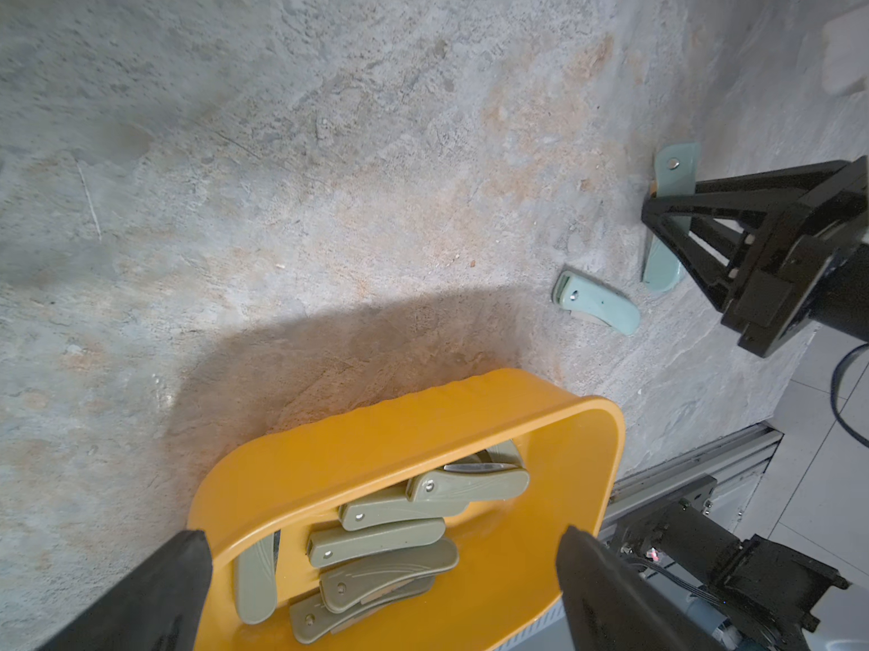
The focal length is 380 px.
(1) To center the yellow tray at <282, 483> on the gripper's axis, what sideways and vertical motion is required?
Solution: In the gripper's frame, pointing the fingers straight at the yellow tray at <282, 483> calls for a shift of 39 mm to the left and 25 mm down.
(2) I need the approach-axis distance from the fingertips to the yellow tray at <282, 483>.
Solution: The gripper's remaining advance to be level with the yellow tray at <282, 483> is 41 mm.
